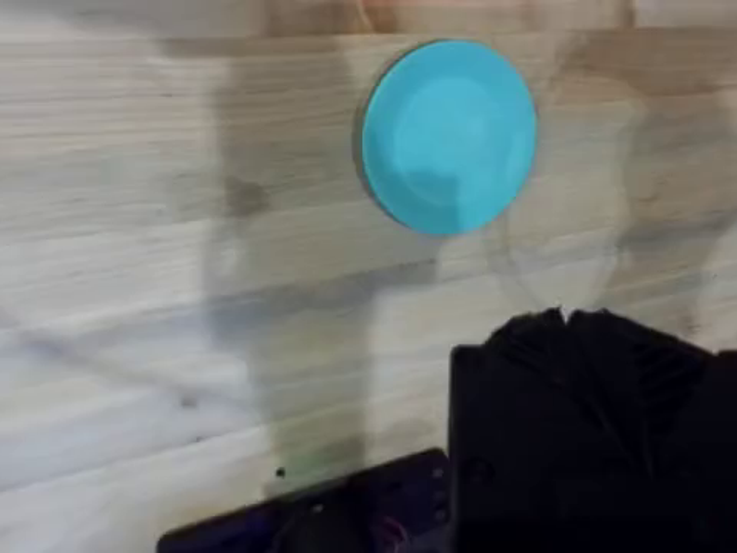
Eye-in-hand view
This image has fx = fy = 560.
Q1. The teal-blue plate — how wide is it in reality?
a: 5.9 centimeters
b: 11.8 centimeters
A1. b

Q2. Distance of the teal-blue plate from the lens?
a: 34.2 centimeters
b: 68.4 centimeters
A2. a

